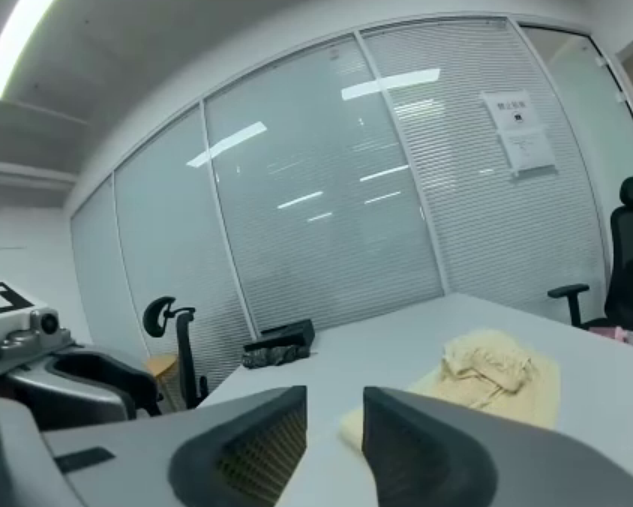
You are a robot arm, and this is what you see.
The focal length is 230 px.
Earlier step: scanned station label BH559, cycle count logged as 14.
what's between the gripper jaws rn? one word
Nothing

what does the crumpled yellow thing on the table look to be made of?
Cloth

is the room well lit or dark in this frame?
Well lit

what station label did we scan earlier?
The station label scanned earlier was BH559.

What distance separates the point at (161, 290) from the camera? Roughly is fine.
1.44 m

